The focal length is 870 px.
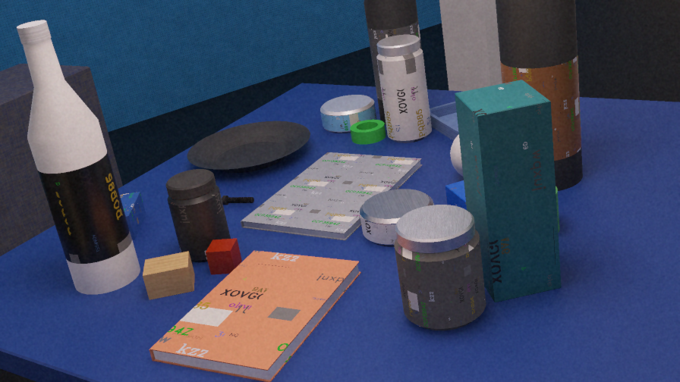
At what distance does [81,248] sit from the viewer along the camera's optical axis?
0.956 meters

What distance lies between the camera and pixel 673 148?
1.097 m

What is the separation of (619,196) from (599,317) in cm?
25.0

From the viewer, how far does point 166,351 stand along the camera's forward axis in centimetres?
82.5

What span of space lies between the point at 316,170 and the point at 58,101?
1.272ft

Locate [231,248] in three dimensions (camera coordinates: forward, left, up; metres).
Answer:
(0.969, 0.120, -0.065)

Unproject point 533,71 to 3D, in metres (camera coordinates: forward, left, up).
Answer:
(0.980, -0.217, 0.134)

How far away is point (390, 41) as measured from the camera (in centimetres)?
121.9

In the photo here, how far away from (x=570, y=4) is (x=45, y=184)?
0.605 m

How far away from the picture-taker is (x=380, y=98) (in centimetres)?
132.0

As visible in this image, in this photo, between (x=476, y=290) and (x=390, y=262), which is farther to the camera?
(x=390, y=262)

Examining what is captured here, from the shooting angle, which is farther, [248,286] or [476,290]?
[248,286]

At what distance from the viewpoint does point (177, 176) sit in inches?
39.60

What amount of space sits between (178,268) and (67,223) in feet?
0.429

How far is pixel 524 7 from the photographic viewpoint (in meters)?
0.953

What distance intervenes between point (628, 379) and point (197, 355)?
380 millimetres

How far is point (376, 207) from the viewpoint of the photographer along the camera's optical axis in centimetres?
99.3

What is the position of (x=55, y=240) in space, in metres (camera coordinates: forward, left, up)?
(1.131, 0.369, -0.064)

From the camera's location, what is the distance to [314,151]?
50.28 inches

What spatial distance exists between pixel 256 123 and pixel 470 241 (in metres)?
0.646
